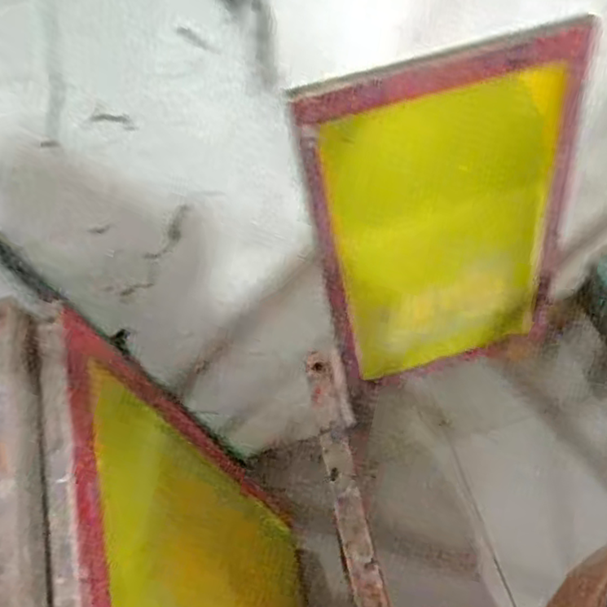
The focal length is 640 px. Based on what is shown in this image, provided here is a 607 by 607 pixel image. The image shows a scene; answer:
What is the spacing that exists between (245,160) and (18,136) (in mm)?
239

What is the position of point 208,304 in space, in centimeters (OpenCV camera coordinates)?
(-13.7, 1.1, 104.8)

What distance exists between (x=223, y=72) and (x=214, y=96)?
0.030 meters

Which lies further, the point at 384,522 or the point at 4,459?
the point at 384,522

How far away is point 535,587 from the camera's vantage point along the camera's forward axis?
3.878 ft

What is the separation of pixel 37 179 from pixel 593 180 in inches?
37.98

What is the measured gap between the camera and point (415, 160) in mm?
1087

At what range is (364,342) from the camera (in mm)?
1332

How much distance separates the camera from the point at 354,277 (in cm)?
124.6

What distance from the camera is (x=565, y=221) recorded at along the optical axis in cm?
130.4

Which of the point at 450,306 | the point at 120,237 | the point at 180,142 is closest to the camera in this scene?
the point at 180,142

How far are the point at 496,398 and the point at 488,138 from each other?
1.789 ft

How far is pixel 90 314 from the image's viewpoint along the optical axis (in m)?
0.977

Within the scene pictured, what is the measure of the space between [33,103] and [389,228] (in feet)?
1.984

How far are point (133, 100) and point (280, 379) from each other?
1.844 ft

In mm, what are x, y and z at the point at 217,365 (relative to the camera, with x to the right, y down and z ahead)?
(-143, 116, 1157)

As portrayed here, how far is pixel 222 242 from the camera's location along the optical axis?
3.162 feet

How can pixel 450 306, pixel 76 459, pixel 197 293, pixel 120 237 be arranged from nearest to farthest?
pixel 76 459, pixel 120 237, pixel 197 293, pixel 450 306

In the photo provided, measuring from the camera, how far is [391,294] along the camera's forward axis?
1.290 m

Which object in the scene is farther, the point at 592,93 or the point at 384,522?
the point at 384,522

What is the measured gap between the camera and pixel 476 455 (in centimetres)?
133.2

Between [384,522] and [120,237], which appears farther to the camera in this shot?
[384,522]

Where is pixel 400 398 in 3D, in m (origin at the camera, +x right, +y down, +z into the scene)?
(0.213, 0.206, 1.368)
